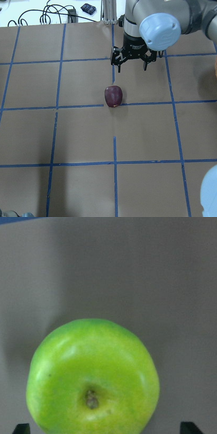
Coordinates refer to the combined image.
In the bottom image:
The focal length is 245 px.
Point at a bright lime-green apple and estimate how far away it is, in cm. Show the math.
Position in the image: (93, 384)
Edges: (29, 373), (159, 397)
Span in pixels = sqrt((159 - 29)^2 + (397 - 373)^2) = 132 px
Physical span: about 8.4 cm
Distance = focal length * physical span / span in pixels = 245 * 8.4 / 132 = 15.6 cm
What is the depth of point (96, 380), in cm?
14.6
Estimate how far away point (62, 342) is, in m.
0.15
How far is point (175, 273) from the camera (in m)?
0.17
